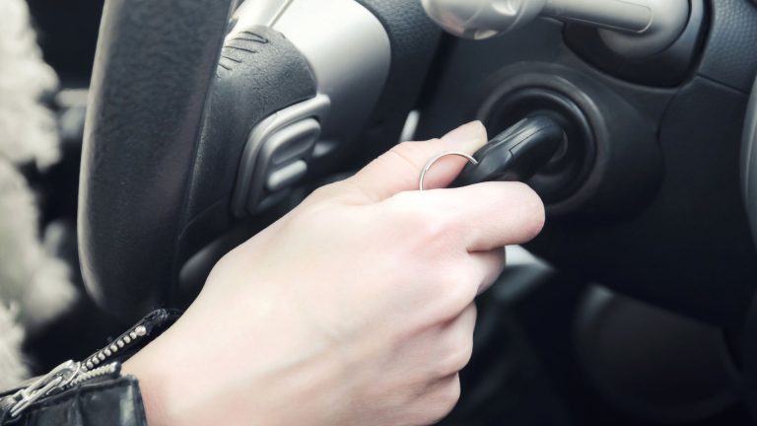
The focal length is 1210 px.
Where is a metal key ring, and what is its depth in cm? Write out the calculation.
Position in the image: (440, 158)
Endpoints: (421, 174), (467, 154)
Size in the image = sqrt((467 - 421)**2 + (174 - 154)**2) = 50 px
Real size ~ 2.0 cm
Depth = focal length * real size / size in the image = 1210 * 2.0 / 50 = 48.4 cm
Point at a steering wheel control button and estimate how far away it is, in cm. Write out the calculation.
Position in the image: (278, 155)
Endpoints: (236, 215), (320, 95)
Size in the image = sqrt((320 - 236)**2 + (215 - 95)**2) = 146 px
Real size ~ 6.4 cm
Depth = focal length * real size / size in the image = 1210 * 6.4 / 146 = 53.0 cm
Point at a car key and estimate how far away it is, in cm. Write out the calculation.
Position in the image: (515, 152)
Endpoints: (450, 186), (562, 127)
Size in the image = sqrt((562 - 450)**2 + (186 - 127)**2) = 127 px
Real size ~ 5.2 cm
Depth = focal length * real size / size in the image = 1210 * 5.2 / 127 = 49.5 cm
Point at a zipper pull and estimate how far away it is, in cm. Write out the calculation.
Position in the image: (45, 386)
Endpoints: (10, 410), (80, 363)
Size in the image = sqrt((80 - 10)**2 + (410 - 363)**2) = 84 px
Real size ~ 3.2 cm
Depth = focal length * real size / size in the image = 1210 * 3.2 / 84 = 46.1 cm
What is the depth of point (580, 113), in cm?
55.5
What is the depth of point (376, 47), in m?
0.549
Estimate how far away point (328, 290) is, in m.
0.449
